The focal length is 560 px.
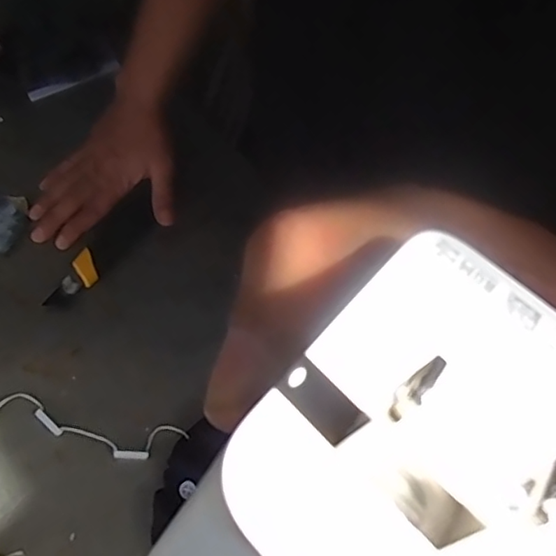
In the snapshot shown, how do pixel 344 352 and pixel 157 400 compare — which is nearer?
pixel 344 352

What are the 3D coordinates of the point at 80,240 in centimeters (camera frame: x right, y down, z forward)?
(-18.8, -3.7, 51.6)

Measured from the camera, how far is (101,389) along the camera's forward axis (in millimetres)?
475

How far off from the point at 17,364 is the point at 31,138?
0.806ft

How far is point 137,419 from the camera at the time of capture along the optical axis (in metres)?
0.470

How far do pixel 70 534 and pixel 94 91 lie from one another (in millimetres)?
427

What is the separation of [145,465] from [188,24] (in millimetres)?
356

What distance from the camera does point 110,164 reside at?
51.6cm

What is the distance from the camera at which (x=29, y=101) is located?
57.6cm

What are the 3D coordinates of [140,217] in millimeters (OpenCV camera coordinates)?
(-136, -61, 537)

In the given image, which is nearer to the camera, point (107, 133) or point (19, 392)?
point (19, 392)

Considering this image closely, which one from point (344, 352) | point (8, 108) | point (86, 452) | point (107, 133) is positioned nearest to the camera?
point (344, 352)

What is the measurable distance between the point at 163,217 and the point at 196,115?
0.350 feet

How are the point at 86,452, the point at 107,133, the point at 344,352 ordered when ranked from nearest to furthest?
1. the point at 344,352
2. the point at 86,452
3. the point at 107,133

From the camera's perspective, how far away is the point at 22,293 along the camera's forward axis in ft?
1.614

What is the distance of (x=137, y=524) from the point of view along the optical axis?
0.445m

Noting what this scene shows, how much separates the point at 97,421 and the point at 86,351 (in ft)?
0.190

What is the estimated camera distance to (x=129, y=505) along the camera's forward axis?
0.446 m

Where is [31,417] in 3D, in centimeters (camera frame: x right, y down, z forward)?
(-19.7, 10.7, 45.1)

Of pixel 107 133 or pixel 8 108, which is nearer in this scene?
pixel 107 133

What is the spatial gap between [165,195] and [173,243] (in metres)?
0.052

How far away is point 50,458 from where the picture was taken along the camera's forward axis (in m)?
0.443

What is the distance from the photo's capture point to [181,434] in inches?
18.37
